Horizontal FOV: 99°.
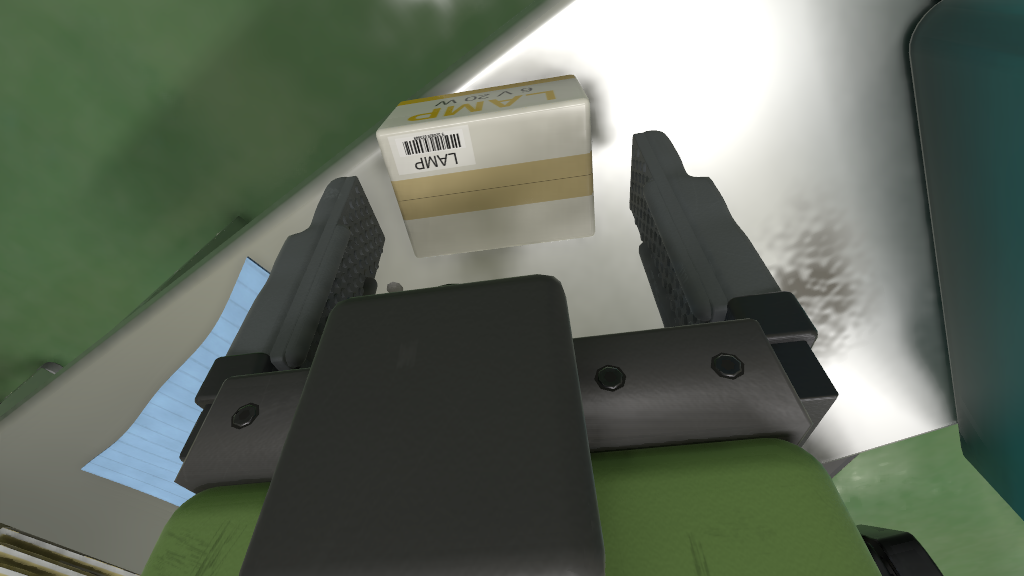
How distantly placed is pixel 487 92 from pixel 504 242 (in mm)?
56

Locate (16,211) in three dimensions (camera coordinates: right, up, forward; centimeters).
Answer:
(-78.1, 12.1, 69.9)

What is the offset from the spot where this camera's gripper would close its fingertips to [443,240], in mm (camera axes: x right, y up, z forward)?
(-21, -16, 12)

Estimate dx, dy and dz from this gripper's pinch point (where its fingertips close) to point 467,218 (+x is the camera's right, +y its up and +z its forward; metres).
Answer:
(-0.011, -0.009, 0.007)

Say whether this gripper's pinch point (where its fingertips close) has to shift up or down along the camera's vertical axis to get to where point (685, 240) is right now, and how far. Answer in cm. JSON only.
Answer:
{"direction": "down", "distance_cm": 2.3}

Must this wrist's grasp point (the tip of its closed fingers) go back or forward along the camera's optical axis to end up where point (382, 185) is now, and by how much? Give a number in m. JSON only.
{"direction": "forward", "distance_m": 0.042}

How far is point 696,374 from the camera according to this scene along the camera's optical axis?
2.66 inches

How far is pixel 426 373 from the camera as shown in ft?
0.159

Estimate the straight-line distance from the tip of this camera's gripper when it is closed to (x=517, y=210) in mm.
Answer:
10

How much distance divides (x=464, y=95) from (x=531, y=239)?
0.059 metres

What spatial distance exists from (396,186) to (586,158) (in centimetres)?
6.6

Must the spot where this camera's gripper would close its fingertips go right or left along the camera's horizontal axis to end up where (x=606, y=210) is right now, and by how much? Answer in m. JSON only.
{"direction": "right", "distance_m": 0.048}

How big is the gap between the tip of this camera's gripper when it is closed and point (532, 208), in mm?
14

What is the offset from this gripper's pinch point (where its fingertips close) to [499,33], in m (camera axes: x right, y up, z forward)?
(0.000, 0.063, 0.014)

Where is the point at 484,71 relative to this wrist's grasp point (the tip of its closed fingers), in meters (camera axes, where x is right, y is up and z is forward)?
(-0.006, 0.049, 0.015)

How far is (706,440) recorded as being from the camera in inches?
2.45

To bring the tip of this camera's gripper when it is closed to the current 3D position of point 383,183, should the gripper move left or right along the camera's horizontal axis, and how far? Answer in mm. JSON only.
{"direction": "left", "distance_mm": 52}

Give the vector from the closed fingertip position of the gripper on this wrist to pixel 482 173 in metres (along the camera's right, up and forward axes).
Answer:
(-0.005, 0.005, -0.003)

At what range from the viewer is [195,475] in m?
0.068

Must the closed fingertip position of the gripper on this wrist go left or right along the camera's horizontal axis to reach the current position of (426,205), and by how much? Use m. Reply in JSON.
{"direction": "left", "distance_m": 0.026}
